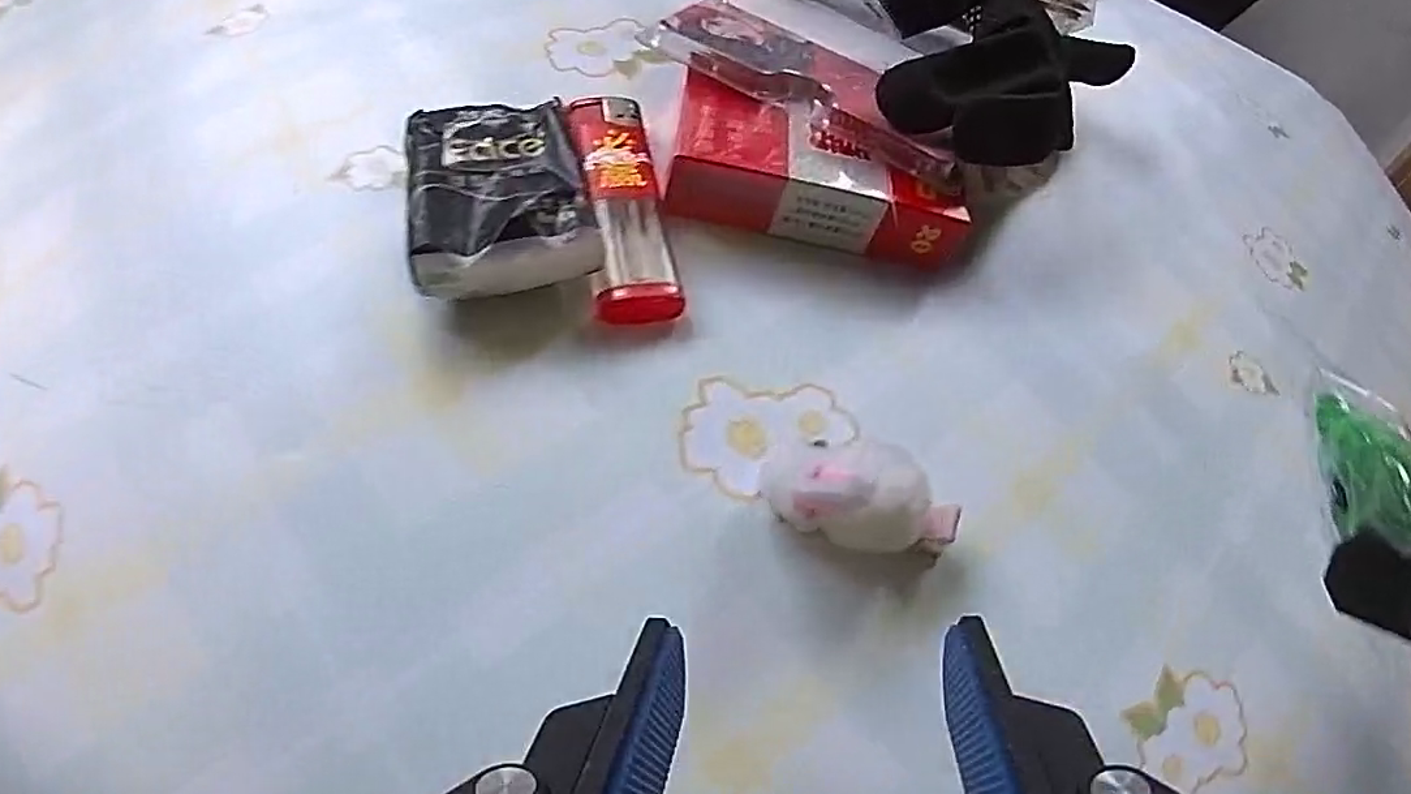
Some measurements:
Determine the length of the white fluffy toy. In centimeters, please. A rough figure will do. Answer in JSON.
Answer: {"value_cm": 4}
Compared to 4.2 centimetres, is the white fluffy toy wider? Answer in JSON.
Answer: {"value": false}
